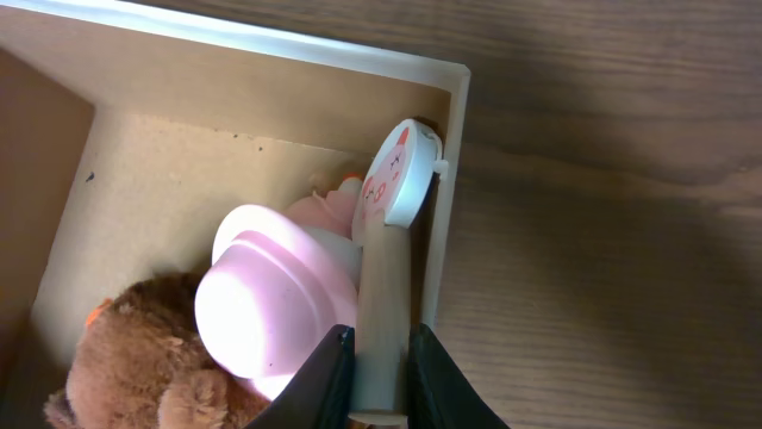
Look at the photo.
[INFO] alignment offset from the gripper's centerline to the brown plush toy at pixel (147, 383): 77 millimetres left, then 33 millimetres down
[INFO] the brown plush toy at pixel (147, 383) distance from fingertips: 86 millimetres
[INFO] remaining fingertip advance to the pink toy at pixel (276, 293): 20 millimetres
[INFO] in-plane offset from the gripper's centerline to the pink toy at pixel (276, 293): 29 millimetres left, then 3 millimetres up
